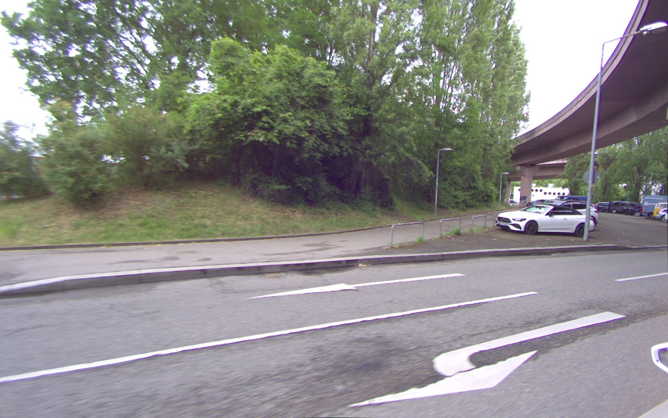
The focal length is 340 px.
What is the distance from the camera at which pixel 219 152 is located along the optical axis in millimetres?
13694

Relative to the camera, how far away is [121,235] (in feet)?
28.7

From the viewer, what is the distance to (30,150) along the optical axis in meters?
10.0

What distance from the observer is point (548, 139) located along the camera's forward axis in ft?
181

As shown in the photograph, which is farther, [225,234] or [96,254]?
[225,234]

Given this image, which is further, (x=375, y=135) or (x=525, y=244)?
(x=375, y=135)

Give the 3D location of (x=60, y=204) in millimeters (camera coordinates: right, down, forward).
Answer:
(-7666, -183, 9502)

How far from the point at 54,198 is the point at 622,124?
46.5m

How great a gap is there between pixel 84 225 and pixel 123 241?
1393 millimetres

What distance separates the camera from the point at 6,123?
31.3ft

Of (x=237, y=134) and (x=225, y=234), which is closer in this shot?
(x=225, y=234)

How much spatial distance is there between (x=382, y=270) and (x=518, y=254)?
5.81 m

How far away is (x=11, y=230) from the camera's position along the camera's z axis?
8.14 m

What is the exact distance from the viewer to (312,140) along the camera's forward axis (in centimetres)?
1331

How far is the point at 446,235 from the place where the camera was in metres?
12.8

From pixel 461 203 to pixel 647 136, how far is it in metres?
52.0

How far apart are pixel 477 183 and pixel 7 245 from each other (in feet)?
107

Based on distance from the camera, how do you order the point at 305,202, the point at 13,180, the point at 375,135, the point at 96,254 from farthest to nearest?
the point at 375,135 > the point at 305,202 > the point at 13,180 > the point at 96,254

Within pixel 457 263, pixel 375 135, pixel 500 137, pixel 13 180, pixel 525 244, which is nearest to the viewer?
pixel 457 263

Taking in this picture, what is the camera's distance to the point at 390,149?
635 inches

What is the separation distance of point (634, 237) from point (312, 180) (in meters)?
16.6

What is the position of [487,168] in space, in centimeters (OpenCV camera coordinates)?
(1633, -446, 3706)

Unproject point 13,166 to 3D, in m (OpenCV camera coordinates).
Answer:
(-9.17, -1.22, 9.73)
